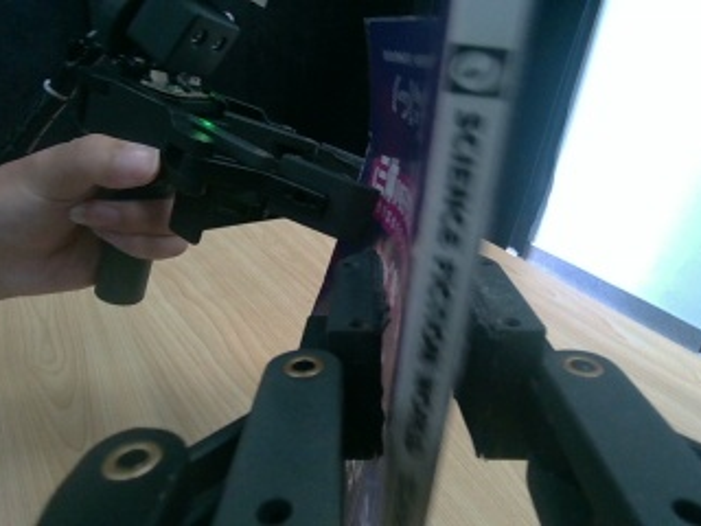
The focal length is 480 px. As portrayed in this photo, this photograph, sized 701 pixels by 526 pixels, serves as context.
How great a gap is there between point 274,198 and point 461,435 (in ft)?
0.760

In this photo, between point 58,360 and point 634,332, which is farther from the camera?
point 634,332

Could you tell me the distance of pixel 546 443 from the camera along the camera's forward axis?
0.067 metres

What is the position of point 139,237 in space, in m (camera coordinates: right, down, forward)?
(-0.098, -0.012, 0.227)

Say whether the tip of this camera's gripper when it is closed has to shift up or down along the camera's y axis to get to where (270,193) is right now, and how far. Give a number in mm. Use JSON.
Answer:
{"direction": "up", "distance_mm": 32}

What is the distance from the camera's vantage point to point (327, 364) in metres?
0.070

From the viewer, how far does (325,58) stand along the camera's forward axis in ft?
4.280

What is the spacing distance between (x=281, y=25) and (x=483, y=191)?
1.287m

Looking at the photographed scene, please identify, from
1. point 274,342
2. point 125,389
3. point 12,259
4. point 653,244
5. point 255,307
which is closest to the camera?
point 12,259

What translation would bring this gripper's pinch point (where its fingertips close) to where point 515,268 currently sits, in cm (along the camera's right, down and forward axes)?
(18.7, 0.0, 45.8)

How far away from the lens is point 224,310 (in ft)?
1.411

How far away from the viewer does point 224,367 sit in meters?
0.365

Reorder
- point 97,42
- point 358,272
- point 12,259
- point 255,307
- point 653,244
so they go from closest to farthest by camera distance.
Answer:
point 358,272 → point 97,42 → point 12,259 → point 255,307 → point 653,244

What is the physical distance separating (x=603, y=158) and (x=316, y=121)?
1.057 m

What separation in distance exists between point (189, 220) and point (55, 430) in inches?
7.52

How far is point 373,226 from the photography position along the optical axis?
0.175m

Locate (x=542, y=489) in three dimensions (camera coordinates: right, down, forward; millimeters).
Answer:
(28, 33, 67)

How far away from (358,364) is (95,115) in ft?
0.537

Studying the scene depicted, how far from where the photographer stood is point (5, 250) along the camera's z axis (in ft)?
0.735

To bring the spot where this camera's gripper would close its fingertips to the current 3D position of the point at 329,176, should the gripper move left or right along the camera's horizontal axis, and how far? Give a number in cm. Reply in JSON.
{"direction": "left", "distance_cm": 2.2}

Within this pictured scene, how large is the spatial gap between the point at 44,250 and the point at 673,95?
70.32 inches

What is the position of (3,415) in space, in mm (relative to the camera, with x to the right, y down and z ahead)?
(-215, 95, 304)

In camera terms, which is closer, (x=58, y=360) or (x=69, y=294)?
(x=58, y=360)

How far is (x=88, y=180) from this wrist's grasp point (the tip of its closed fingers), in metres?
0.146

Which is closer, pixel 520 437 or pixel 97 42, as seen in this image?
pixel 520 437

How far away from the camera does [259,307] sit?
43.8cm

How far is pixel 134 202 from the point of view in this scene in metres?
0.217
